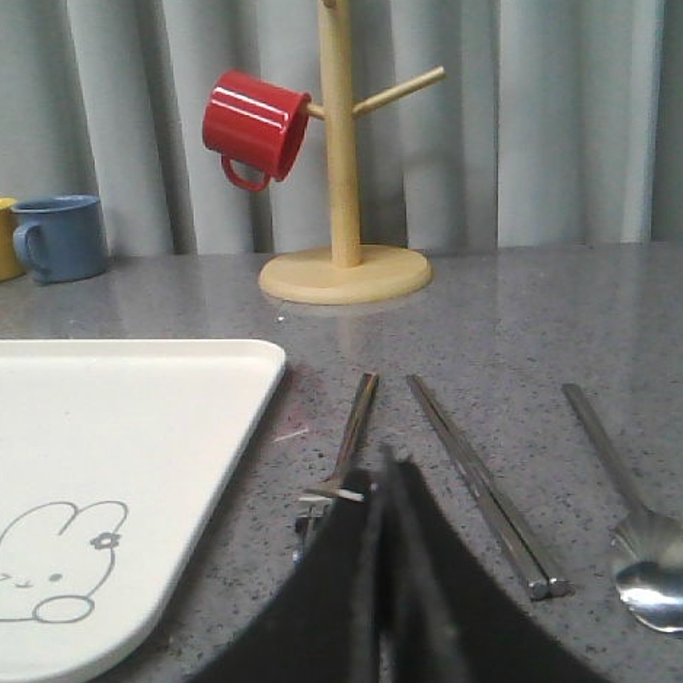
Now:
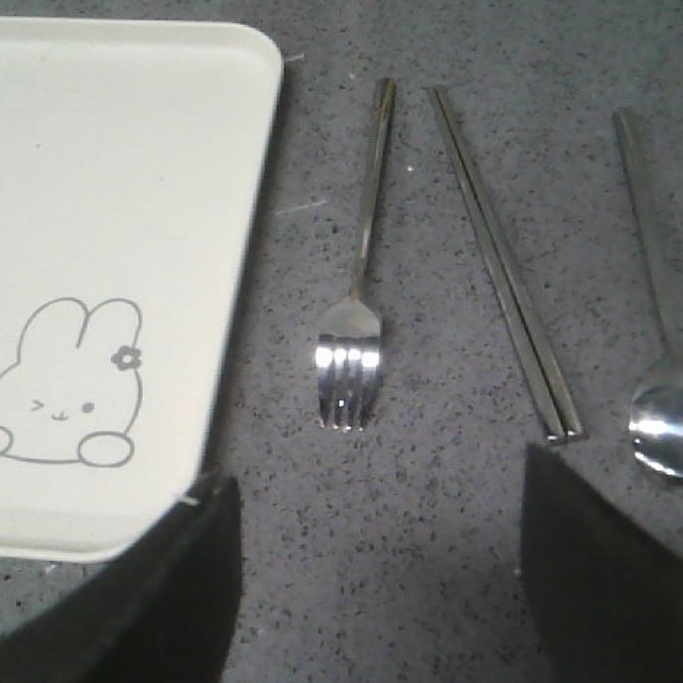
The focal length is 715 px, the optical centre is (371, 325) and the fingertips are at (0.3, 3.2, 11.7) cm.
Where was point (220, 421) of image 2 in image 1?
[188, 588]
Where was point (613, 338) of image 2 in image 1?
[587, 520]
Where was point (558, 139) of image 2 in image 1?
[517, 401]
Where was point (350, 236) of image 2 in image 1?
[335, 459]
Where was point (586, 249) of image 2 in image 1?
[551, 463]
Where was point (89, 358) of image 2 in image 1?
[68, 542]
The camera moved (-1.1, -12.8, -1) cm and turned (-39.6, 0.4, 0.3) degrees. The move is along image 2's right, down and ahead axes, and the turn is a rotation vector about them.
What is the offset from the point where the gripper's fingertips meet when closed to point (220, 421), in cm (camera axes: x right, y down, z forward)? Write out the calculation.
Match in image 1: (188, 588)
Lens distortion: small
With the camera's turn undone = (188, 588) rotated by (39.6, -0.4, -0.3) degrees = (184, 74)
Shift in y = 74 - 421 = -347 px
Pixels from centre = 74 - 325 = -251 px
Depth = (focal length * move down - pixels from centre * move ahead) / shift = (715 * (-12.8) - (-251) * (-1)) / (-347) = (-9152 - 251) / (-347) = -9403 / (-347) = 27.1 cm
Right of the camera = (x - centre x) * depth / focal length = (220 - 371) * 27.1 / 715 = -5.7 cm
Down from the camera = (y - centre y) * depth / focal length = (421 - 325) * 27.1 / 715 = 3.6 cm
Offset = (right, down, depth) - fingertips = (-5.7, 3.6, 27.1) - (0.3, 3.2, 11.7) = (-6.0, 0.4, 15.4) cm
Between the fingers? no
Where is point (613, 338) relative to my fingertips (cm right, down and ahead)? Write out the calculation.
Match in image 1: (587, 520)
Lens distortion: small
With the camera's turn undone = (587, 520) rotated by (39.6, -0.4, -0.3) degrees = (594, 0)
Shift in y = 0 - 338 = -338 px
Pixels from centre = 0 - 325 = -325 px
Depth = (focal length * move down - pixels from centre * move ahead) / shift = (715 * (-12.8) - (-325) * (-1)) / (-338) = (-9152 - 325) / (-338) = -9477 / (-338) = 28.0 cm
Right of the camera = (x - centre x) * depth / focal length = (613 - 371) * 28.0 / 715 = 9.5 cm
Down from the camera = (y - centre y) * depth / focal length = (338 - 325) * 28.0 / 715 = 0.5 cm
Offset = (right, down, depth) - fingertips = (9.5, 0.5, 28.0) - (0.3, 3.2, 11.7) = (9.2, -2.7, 16.3) cm
Between the fingers? no
